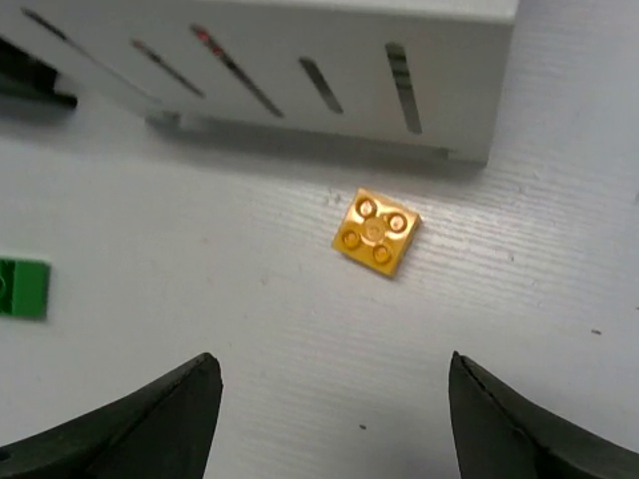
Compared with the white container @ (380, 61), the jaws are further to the left in the image.
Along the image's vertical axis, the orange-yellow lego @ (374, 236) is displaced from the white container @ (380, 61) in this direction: down.
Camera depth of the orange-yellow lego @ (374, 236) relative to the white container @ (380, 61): farther.
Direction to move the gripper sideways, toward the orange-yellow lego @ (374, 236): right.
